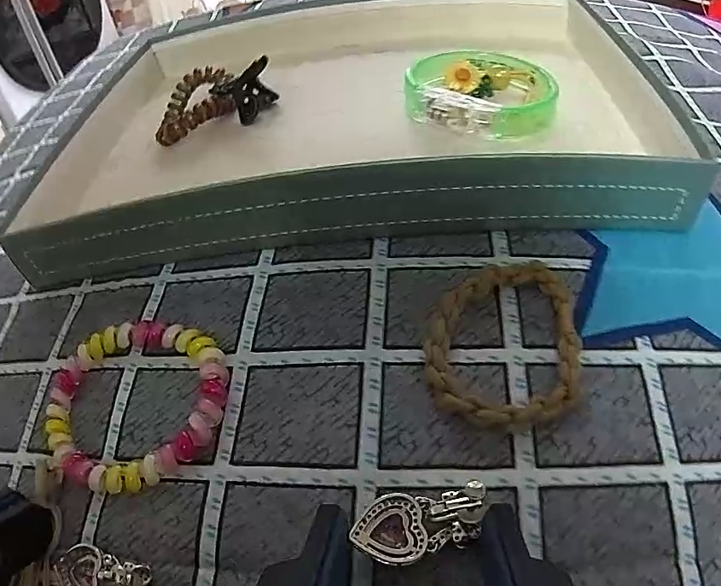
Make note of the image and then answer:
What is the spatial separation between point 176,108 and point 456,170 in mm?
179

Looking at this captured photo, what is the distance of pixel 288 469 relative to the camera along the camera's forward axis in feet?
0.456

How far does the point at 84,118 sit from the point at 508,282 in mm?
248

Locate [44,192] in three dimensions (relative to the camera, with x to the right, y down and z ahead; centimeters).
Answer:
(-15.6, -5.6, 22.4)

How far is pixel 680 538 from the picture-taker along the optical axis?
0.107m

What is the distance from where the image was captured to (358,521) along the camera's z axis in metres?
0.122

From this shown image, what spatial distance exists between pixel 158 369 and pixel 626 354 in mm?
154

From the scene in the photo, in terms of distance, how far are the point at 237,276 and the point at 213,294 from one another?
1.1 cm

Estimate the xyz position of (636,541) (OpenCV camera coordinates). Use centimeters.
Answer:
(7.1, 6.1, 11.0)

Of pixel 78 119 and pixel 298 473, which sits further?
pixel 78 119

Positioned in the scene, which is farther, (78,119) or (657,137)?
(78,119)

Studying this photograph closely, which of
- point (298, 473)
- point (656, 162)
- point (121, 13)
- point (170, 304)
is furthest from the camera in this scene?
point (121, 13)

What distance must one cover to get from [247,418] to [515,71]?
0.212 metres

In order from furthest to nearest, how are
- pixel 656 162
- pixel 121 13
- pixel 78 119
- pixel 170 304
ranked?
pixel 121 13
pixel 78 119
pixel 170 304
pixel 656 162

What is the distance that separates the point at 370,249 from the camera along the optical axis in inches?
7.54

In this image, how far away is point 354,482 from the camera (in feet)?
0.439

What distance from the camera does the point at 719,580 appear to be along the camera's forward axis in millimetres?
97

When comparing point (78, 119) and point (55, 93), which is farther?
point (55, 93)

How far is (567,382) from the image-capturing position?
14.0cm

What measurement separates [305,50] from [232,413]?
10.20 inches

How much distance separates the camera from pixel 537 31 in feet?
0.997

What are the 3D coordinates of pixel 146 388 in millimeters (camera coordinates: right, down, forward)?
(-73, 30, 166)

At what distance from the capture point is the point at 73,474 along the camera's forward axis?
14.4cm
